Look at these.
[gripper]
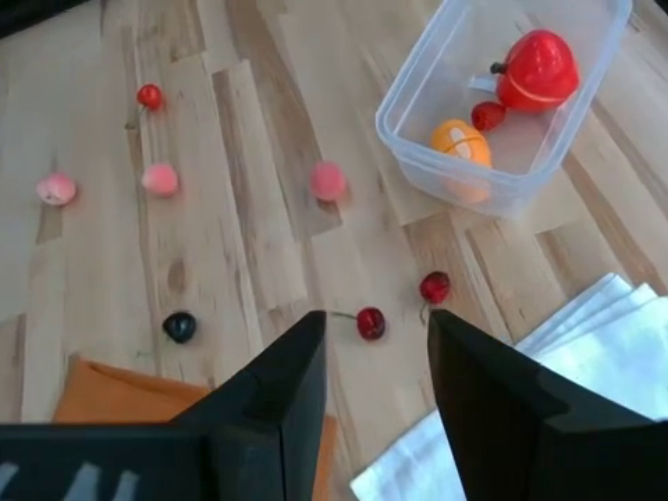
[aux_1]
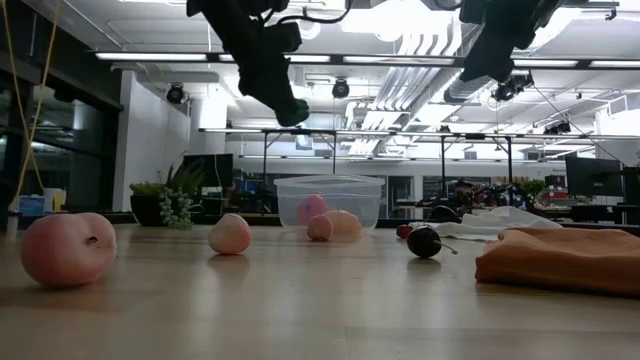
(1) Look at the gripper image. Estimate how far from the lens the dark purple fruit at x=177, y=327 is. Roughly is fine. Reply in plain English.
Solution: The dark purple fruit at x=177, y=327 has a depth from the camera of 0.36 metres.
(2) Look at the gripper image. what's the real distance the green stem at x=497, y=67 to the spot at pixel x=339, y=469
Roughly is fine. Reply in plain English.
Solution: Measured in 3D, the distance from the green stem at x=497, y=67 to the spot at pixel x=339, y=469 is 0.32 metres.
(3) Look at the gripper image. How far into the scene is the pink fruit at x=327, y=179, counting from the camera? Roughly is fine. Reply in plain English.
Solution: As far as I can tell, the pink fruit at x=327, y=179 is 0.37 metres from the camera.
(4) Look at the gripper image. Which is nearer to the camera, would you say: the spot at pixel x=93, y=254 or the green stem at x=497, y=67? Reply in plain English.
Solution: In the comparison between the spot at pixel x=93, y=254 and the green stem at x=497, y=67, the closer to the camera is the green stem at x=497, y=67.
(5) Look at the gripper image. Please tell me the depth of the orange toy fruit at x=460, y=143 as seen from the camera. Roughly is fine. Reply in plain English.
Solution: The orange toy fruit at x=460, y=143 appears at a camera distance of 0.34 metres.
